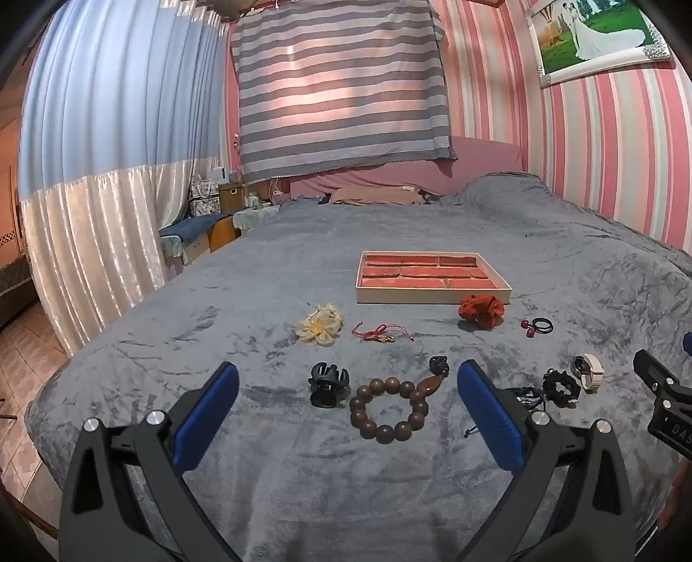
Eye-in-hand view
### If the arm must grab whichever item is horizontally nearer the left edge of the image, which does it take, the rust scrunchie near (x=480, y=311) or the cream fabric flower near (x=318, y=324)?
the cream fabric flower

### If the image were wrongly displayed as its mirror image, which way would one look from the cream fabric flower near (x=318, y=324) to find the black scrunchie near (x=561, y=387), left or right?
left

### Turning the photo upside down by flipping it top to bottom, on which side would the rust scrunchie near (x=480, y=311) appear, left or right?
right

